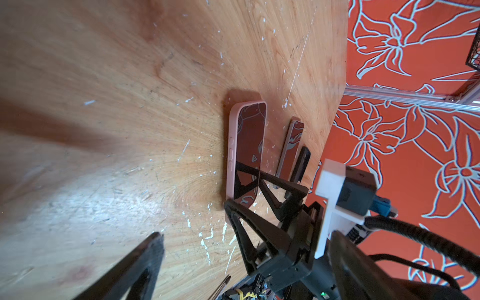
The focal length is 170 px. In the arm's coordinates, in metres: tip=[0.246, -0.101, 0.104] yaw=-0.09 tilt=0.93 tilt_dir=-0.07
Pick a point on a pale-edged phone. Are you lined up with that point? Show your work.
Pale-edged phone: at (290, 148)
Where the gripper would land, going straight down: (158, 179)
Gap right in the image ≈ 0.276 m
Gap up in the image ≈ -0.079 m (measured in the arm's xy plane; from this camera angle, the point appears above the landing spot)
Image right, in the arm's axes = (cos(yaw), sin(yaw)) = (cos(-0.09), sin(-0.09)) = (0.996, -0.090)
Image up, in the arm's axes = (-sin(yaw), cos(yaw)) = (0.090, 0.996)
Move = gap right · image right + gap up · image up = 0.276 · (0.996, -0.090) + (-0.079) · (0.090, 0.996) = (0.268, -0.104) m
Target = tip + move = (0.246, -0.101) + (0.268, -0.104) = (0.514, -0.205) m
Distance to move = √(0.268² + (-0.104)²) = 0.287 m
Lined up (within 0.02 m)? 0.287 ≥ 0.02, so no
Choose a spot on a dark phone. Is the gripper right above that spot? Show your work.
Dark phone: at (301, 164)
Where the gripper would land, going straight down: (158, 179)
Gap right in the image ≈ 0.397 m
Gap up in the image ≈ -0.180 m (measured in the arm's xy plane; from this camera angle, the point appears above the landing spot)
Image right, in the arm's axes = (cos(yaw), sin(yaw)) = (cos(-0.09), sin(-0.09)) = (0.996, -0.090)
Image up, in the arm's axes = (-sin(yaw), cos(yaw)) = (0.090, 0.996)
Move = gap right · image right + gap up · image up = 0.397 · (0.996, -0.090) + (-0.180) · (0.090, 0.996) = (0.379, -0.215) m
Target = tip + move = (0.246, -0.101) + (0.379, -0.215) = (0.625, -0.316) m
Distance to move = √(0.379² + (-0.215)²) = 0.436 m
Lined up (within 0.02 m)? 0.436 ≥ 0.02, so no
